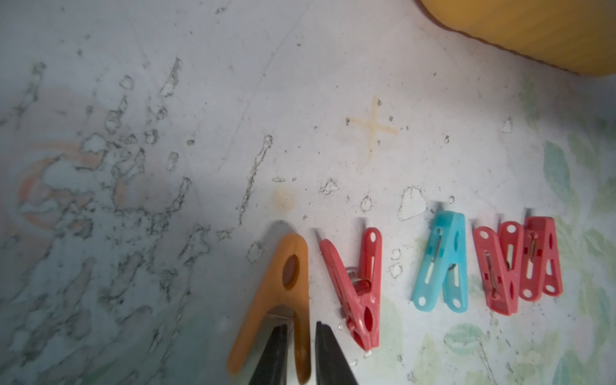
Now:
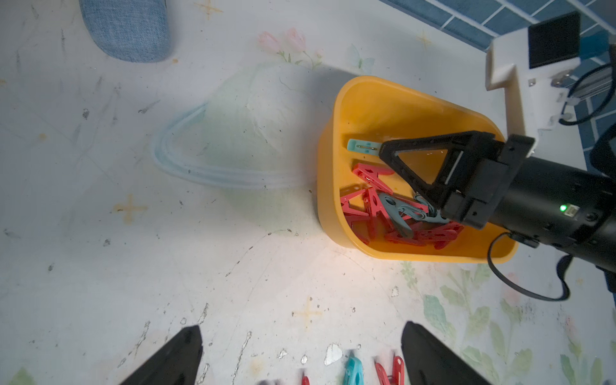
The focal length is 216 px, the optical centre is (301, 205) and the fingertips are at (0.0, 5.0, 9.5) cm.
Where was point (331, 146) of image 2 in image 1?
out of view
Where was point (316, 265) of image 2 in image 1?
[389, 45]
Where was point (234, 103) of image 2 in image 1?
out of view
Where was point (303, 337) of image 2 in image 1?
[365, 166]
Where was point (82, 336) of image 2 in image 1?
out of view
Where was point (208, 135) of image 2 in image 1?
out of view
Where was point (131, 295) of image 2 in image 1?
out of view
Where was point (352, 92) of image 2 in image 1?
out of view
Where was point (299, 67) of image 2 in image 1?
out of view
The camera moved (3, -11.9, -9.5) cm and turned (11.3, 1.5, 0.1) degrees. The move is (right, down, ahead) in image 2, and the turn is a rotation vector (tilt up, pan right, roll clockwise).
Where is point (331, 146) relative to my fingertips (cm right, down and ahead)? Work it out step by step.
Same point in image 1: out of view, so can't triangulate
Depth by eye ≈ 19.0 cm
Right of the camera ≈ 2.7 cm
Down from the camera ≈ -4.8 cm
Offset = (right, down, depth) - fingertips = (2.7, -4.8, 19.0) - (0.0, 5.0, 9.5) = (2.7, -9.8, 9.5) cm
Between the fingers? no
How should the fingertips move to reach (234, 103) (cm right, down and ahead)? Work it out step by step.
Same point in image 1: out of view, so can't triangulate
Depth by eye ≈ 22.9 cm
Right of the camera ≈ -7.1 cm
Down from the camera ≈ -10.2 cm
Offset = (right, down, depth) - fingertips = (-7.1, -10.2, 22.9) - (0.0, 5.0, 9.5) = (-7.1, -15.2, 13.4) cm
Between the fingers? no
